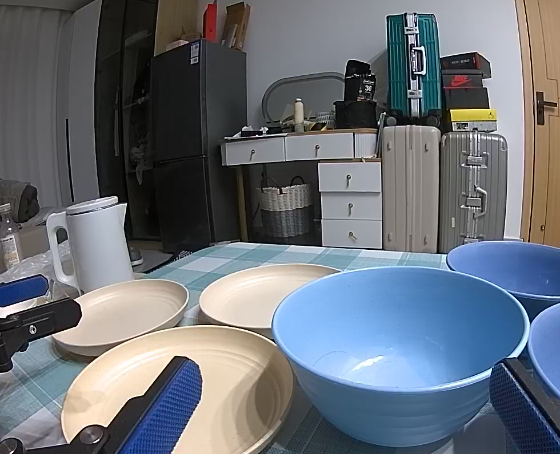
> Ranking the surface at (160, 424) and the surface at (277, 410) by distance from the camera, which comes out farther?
surface at (277, 410)
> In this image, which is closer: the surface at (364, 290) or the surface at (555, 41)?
surface at (364, 290)
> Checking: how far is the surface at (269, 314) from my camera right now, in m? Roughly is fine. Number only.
0.41
